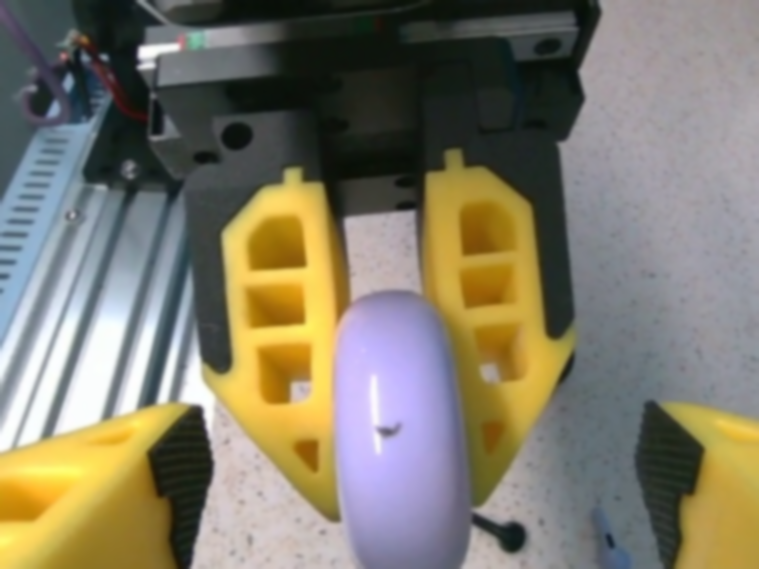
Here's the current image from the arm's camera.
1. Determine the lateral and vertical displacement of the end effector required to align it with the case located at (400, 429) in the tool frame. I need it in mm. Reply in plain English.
Adjust 3 mm left and 2 mm up.
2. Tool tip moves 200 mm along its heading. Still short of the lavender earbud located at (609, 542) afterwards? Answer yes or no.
no
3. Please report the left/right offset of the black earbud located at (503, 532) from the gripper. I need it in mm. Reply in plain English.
46 mm right, approximately.
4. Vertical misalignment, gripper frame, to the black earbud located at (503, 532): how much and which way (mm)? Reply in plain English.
Moving 232 mm down aligns it.
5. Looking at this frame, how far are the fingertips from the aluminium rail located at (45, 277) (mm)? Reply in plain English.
Roughly 395 mm.
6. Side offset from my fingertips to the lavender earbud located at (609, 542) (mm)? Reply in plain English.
Roughly 102 mm right for the lavender earbud located at (609, 542).
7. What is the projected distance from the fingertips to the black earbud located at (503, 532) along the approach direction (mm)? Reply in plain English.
152 mm ahead.
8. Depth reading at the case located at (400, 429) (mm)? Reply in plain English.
The case located at (400, 429) sits about 92 mm away.
